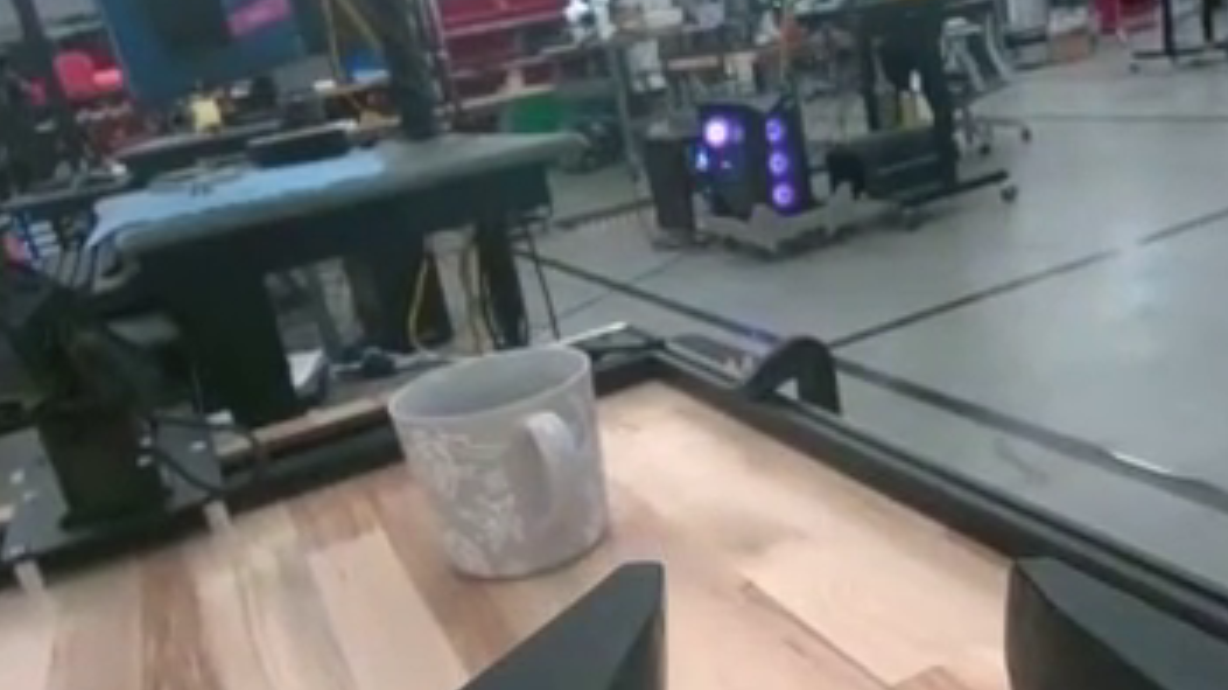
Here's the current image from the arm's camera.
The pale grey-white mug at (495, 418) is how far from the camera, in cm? About 53.4 cm from the camera.
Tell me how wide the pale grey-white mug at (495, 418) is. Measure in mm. That'd be about 91 mm.
